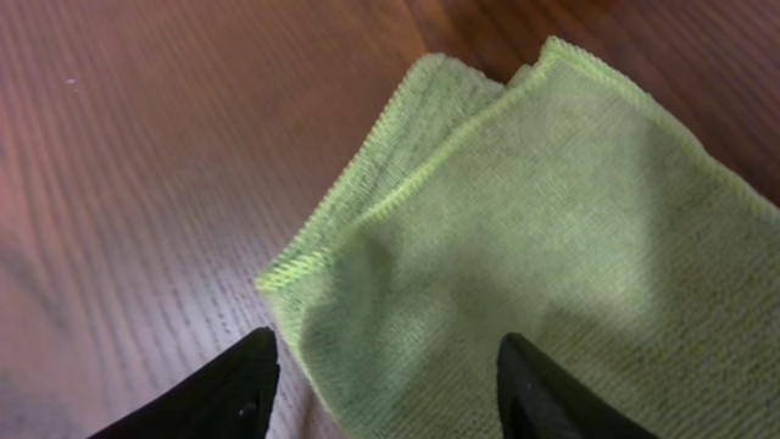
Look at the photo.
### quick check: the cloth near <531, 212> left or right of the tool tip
right

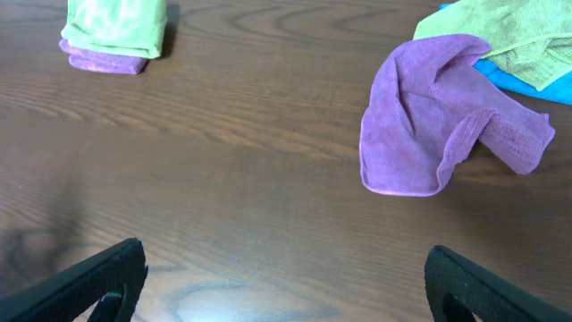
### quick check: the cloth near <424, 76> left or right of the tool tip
right

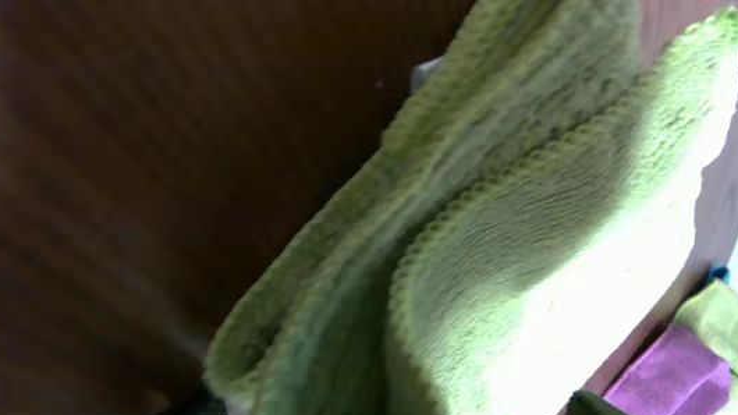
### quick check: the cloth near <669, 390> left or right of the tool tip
right

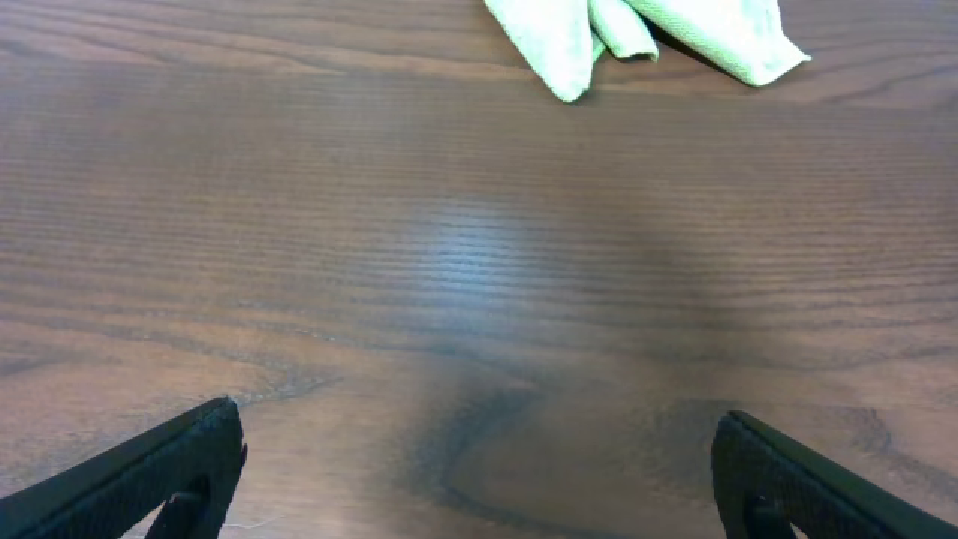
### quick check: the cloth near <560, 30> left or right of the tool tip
right

